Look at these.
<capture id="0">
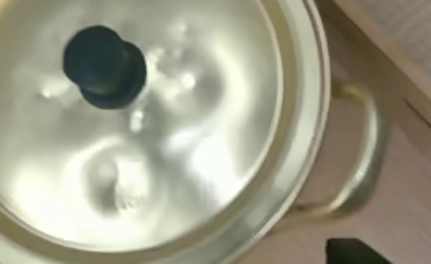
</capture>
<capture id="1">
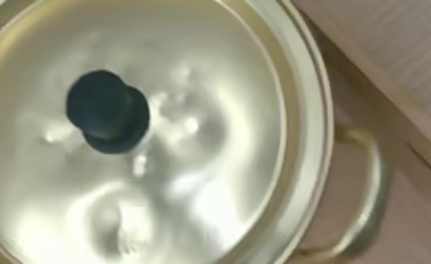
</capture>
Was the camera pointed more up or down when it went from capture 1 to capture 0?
down
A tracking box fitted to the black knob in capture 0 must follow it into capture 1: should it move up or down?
down
